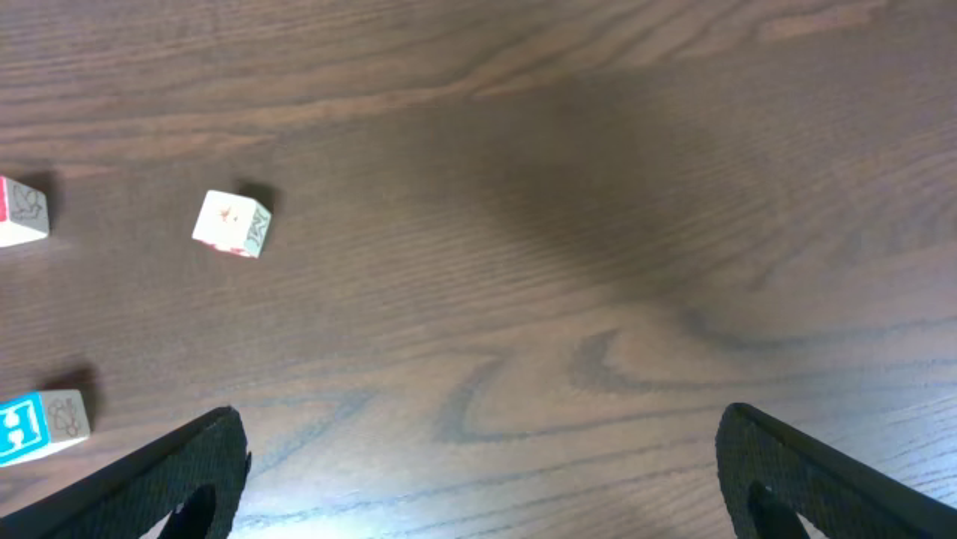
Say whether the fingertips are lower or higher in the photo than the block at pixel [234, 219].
Lower
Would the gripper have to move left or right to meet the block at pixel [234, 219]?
Left
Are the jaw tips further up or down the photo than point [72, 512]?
Up
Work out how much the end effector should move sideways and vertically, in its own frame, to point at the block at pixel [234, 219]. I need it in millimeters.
142 millimetres to the left, 21 millimetres down
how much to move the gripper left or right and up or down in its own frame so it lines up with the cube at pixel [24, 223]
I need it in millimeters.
267 millimetres to the left, 23 millimetres down
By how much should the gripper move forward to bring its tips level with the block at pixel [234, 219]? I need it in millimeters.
197 millimetres
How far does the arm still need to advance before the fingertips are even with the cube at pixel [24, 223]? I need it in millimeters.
195 millimetres
